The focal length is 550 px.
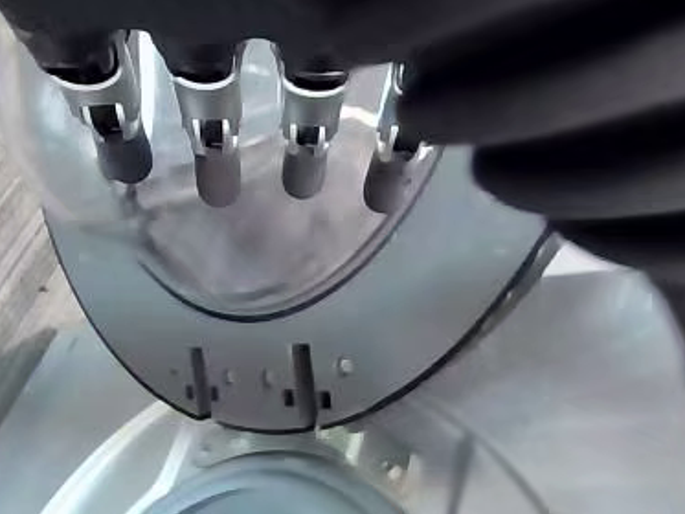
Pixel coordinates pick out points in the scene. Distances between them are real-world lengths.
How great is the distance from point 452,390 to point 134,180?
17.7cm

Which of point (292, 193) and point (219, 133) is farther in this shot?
point (292, 193)

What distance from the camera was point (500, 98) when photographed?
6.3 cm

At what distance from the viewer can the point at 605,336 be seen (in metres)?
0.231

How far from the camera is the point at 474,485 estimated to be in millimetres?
238

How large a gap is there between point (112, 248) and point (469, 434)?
17.6cm

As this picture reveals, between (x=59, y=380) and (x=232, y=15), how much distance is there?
522mm

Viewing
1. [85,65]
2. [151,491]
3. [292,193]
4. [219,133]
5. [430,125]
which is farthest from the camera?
[151,491]

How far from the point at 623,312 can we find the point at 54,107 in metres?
0.240

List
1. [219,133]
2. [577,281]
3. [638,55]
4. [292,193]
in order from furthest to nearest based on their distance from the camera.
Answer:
[577,281] > [292,193] > [219,133] > [638,55]

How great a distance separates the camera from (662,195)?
2.43 inches

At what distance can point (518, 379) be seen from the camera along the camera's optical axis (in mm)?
248

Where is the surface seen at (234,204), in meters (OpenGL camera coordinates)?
(-0.040, 0.019, -0.202)

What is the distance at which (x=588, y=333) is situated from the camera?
0.236m

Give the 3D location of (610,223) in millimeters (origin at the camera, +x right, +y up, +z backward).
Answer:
(33, 4, -70)

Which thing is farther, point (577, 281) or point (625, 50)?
point (577, 281)

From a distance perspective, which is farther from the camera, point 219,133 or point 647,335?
point 647,335

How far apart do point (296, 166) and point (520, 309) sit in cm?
14.5

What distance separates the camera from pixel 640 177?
0.201 feet

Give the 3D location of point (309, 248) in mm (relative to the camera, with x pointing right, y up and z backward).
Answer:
(-12, 3, -196)

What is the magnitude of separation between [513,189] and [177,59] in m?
0.082

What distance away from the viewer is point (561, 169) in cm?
6.7

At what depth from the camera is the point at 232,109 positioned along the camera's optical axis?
0.148 m
